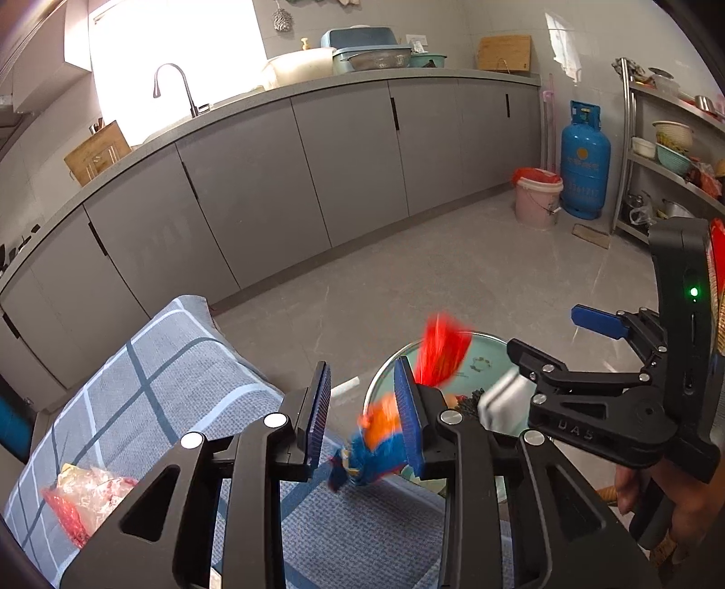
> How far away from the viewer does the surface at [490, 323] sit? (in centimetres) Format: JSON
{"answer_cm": 83}
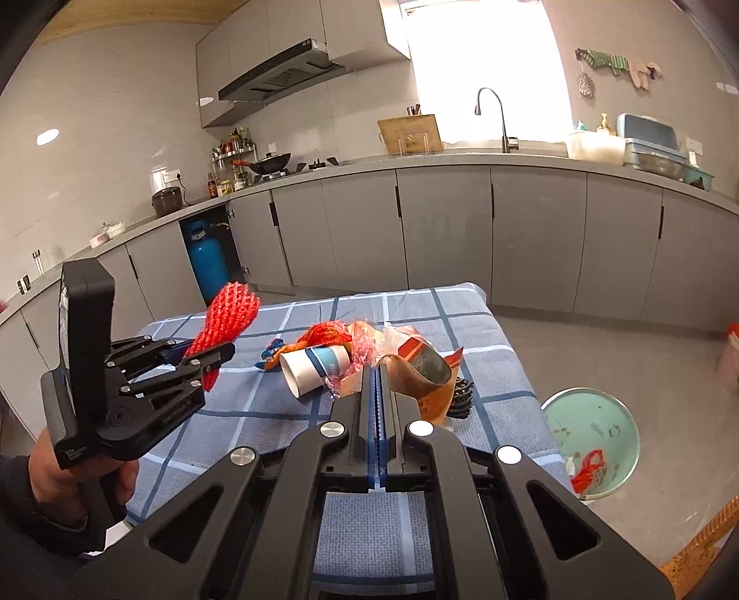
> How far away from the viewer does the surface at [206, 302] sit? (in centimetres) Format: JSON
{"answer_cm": 184}
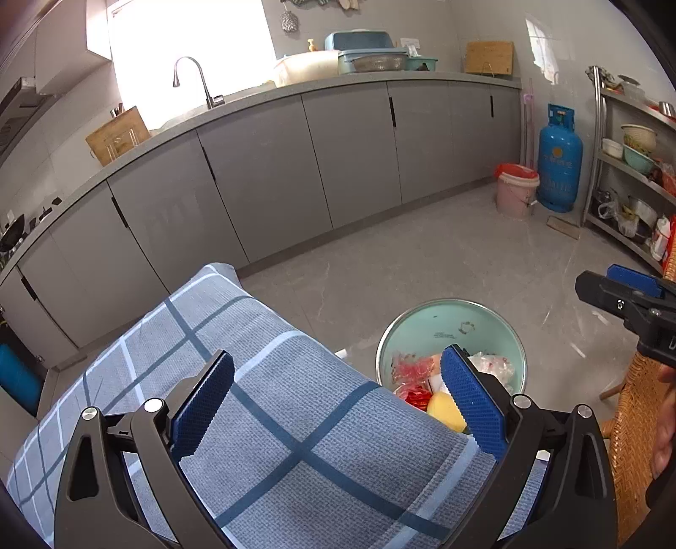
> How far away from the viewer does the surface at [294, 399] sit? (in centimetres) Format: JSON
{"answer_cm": 21}
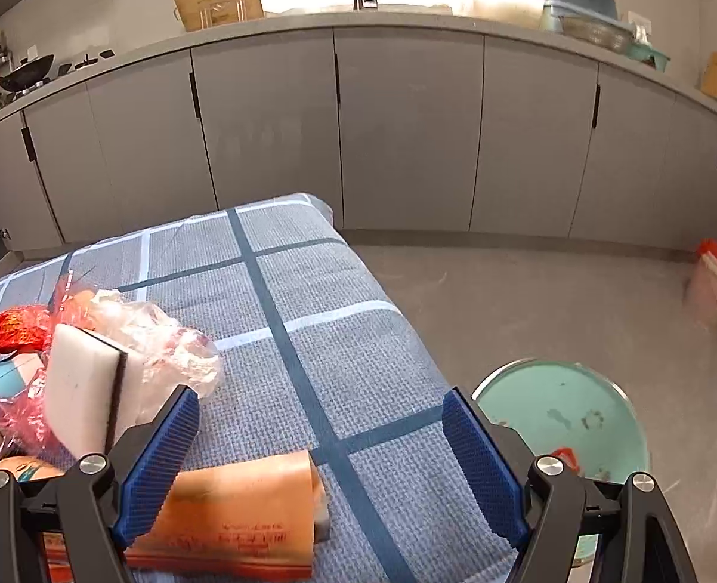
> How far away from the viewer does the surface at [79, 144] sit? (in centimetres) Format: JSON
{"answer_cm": 99}
